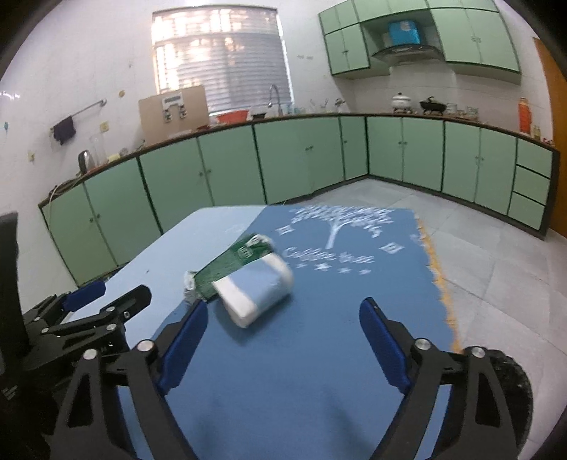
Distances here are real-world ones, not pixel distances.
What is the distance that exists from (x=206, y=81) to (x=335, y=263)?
7.120 ft

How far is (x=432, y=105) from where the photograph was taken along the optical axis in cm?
145.7

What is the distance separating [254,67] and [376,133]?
4.946 feet

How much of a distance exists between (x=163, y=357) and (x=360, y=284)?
0.760 ft

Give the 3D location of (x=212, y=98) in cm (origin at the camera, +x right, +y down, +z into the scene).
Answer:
(-68.0, -136.5, 167.8)

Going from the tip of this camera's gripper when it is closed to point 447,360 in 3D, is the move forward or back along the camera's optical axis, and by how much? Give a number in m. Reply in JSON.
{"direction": "back", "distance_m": 0.078}

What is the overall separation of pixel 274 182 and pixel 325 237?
1.502 meters

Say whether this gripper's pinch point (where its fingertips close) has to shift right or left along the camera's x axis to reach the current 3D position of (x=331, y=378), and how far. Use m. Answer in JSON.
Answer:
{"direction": "right", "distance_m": 0.039}

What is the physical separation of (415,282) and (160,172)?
152.5 centimetres

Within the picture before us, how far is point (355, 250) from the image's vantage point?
311mm

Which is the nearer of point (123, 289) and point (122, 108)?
point (123, 289)

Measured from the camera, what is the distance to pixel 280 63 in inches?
72.60

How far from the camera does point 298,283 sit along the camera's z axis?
0.270 m

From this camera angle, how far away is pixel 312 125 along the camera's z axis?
175.0cm

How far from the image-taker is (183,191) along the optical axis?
4.599 ft

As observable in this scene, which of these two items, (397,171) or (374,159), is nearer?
(397,171)

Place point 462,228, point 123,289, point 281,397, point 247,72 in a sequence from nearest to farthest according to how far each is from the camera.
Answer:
1. point 281,397
2. point 123,289
3. point 462,228
4. point 247,72

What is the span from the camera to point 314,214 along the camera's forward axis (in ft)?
1.421

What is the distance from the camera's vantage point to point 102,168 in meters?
1.001

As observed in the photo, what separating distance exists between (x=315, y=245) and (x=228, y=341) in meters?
0.199

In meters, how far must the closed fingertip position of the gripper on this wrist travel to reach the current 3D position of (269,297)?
0.079

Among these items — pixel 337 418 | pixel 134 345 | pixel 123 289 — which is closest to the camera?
pixel 337 418

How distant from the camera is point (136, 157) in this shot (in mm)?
1121

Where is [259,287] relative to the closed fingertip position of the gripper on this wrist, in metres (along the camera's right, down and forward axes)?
(-0.024, 0.010, 0.081)

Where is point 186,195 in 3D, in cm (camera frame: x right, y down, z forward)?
(-69.1, -32.1, 142.3)

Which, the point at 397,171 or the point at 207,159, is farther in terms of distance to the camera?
the point at 397,171

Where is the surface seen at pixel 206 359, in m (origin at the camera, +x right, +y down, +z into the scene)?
(-0.077, 0.119, 0.184)
